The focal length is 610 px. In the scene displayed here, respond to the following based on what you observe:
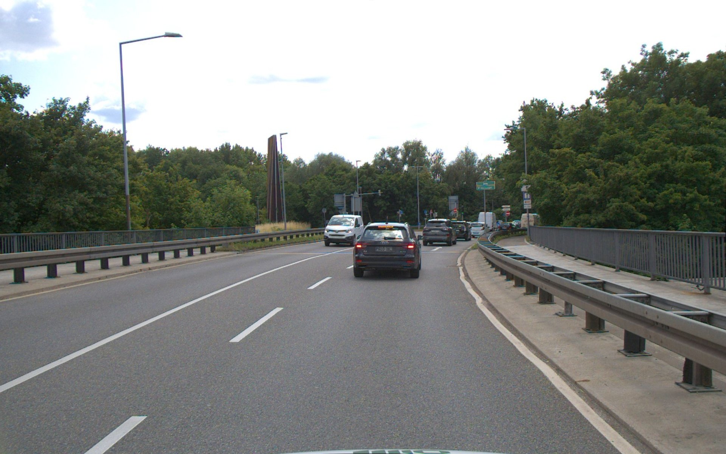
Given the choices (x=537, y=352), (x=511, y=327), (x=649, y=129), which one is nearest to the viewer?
(x=537, y=352)

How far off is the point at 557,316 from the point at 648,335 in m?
3.52

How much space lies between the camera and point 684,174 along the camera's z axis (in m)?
37.5

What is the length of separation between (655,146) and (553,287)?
34.1m

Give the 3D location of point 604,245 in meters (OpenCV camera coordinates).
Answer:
(6.25, 0.56, 16.17)

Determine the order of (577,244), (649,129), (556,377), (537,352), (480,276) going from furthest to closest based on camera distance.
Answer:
(649,129)
(577,244)
(480,276)
(537,352)
(556,377)

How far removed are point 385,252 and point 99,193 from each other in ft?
49.3

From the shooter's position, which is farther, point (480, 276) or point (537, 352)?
point (480, 276)

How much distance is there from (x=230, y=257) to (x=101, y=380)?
19849 mm

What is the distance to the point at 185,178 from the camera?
39616 millimetres

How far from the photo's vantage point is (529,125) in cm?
5276

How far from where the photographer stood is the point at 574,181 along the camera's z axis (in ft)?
137

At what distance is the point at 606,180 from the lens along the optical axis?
37.4 metres

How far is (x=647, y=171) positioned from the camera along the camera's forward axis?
3759 centimetres

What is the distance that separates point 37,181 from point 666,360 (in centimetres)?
2521

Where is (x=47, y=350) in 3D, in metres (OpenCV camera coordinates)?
(-3.78, 1.42, 7.16)

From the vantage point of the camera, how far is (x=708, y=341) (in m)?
4.54

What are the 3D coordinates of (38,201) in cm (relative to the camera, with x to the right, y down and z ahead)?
(-1490, -94, 2751)

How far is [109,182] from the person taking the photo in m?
25.7

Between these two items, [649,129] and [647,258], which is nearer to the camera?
[647,258]

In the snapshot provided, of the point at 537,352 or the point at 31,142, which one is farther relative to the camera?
the point at 31,142

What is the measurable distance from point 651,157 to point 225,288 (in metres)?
33.4

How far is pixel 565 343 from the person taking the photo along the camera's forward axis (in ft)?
23.8
